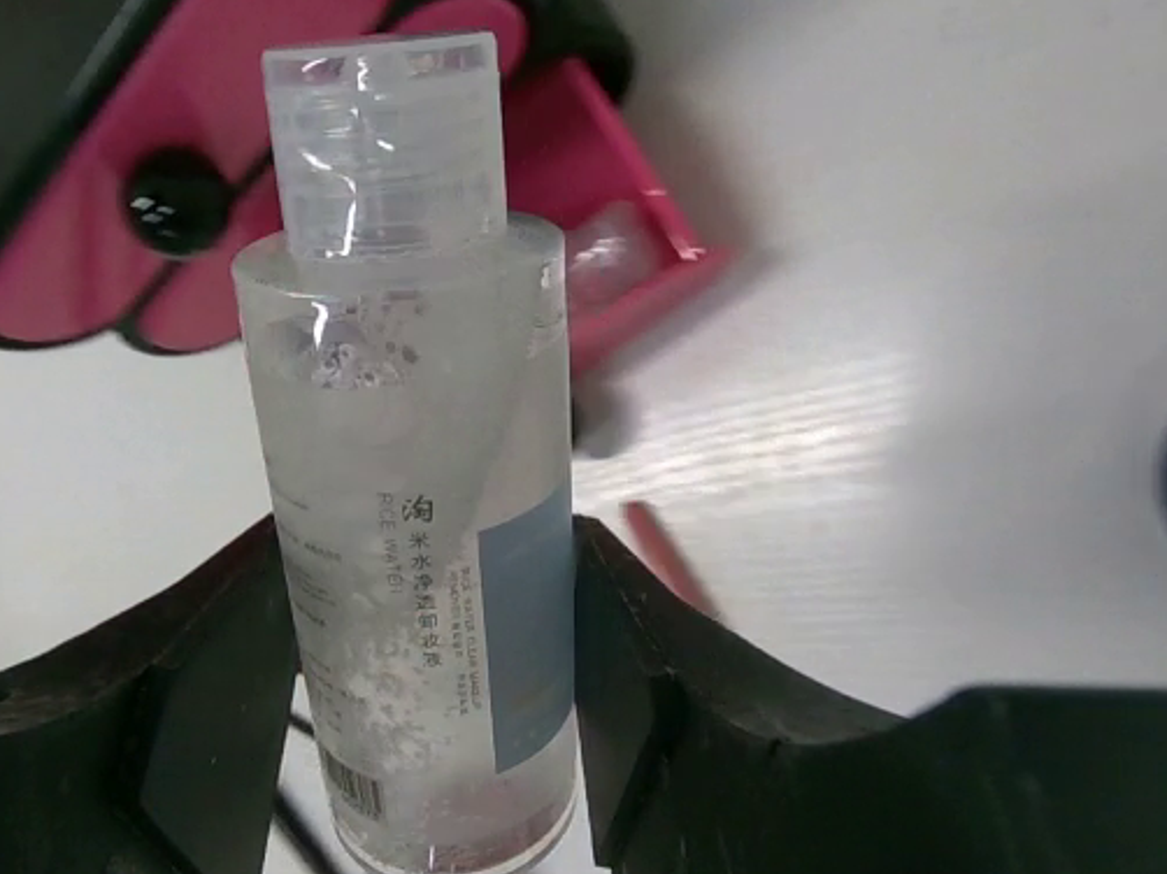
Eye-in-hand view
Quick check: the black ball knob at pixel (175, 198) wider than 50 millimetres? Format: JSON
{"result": false}
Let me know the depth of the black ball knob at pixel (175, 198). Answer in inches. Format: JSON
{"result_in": 9.8}
